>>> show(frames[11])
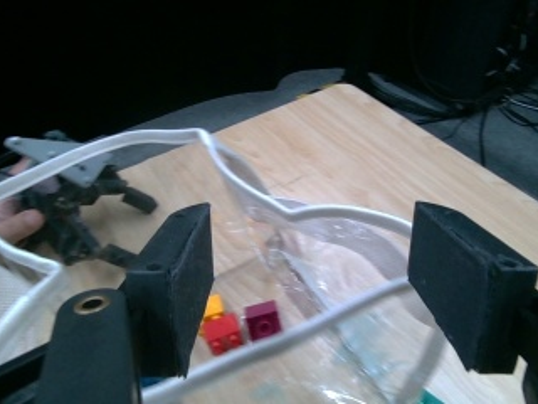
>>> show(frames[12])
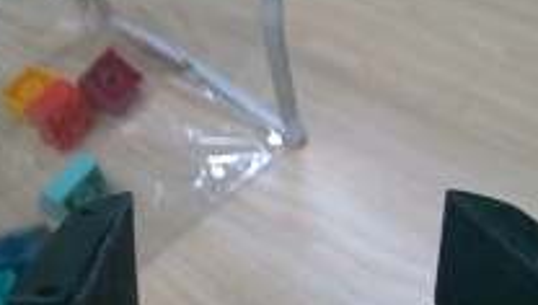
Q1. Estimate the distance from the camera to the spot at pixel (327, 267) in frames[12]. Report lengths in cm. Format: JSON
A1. {"result_cm": 28.7}

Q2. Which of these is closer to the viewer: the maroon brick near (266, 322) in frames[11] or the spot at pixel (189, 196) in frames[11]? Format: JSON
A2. {"result": "maroon brick near (266, 322) in frames[11]"}

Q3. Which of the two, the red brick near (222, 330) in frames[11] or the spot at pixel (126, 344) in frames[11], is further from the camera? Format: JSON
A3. {"result": "red brick near (222, 330) in frames[11]"}

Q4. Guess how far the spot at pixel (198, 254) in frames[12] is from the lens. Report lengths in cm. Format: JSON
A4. {"result_cm": 29.7}

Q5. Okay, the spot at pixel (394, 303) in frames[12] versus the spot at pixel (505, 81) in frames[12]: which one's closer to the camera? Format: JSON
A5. {"result": "spot at pixel (394, 303) in frames[12]"}

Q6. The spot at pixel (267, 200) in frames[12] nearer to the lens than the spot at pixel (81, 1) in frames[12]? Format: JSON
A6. {"result": true}

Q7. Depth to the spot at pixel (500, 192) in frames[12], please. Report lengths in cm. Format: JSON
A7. {"result_cm": 30.8}

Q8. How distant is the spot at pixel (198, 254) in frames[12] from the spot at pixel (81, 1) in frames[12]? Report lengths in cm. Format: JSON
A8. {"result_cm": 21.4}

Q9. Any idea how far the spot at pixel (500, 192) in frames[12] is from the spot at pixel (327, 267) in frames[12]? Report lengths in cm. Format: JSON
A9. {"result_cm": 10.4}

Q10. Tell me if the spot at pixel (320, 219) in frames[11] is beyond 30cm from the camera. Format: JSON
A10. {"result": false}

